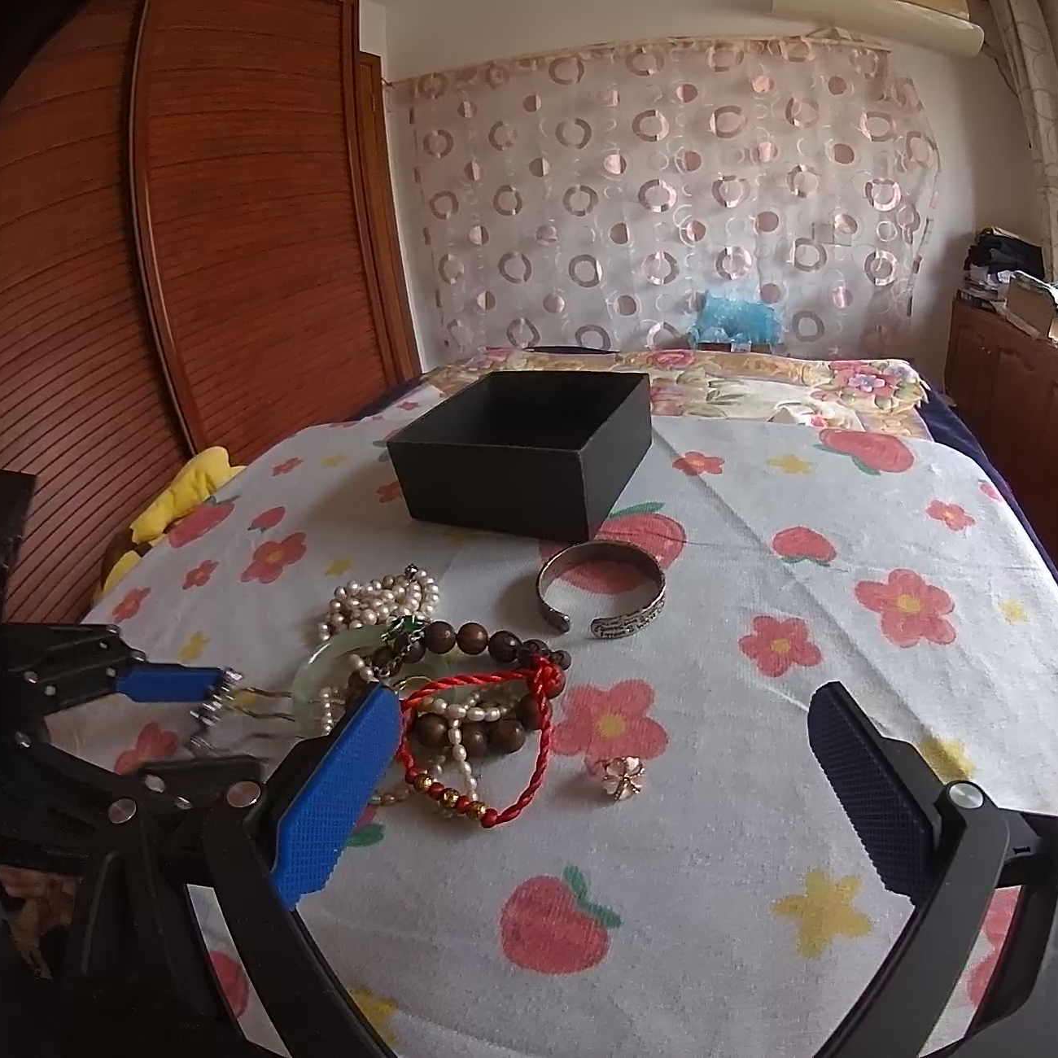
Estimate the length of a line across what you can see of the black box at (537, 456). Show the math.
Real size ≈ 15.9 cm
Endpoints: (389, 454), (642, 458)
Apparent size = √((642 − 389)² + (458 − 454)²) = 253 px
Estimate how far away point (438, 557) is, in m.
0.273
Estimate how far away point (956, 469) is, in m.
0.312
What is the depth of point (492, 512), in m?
0.278
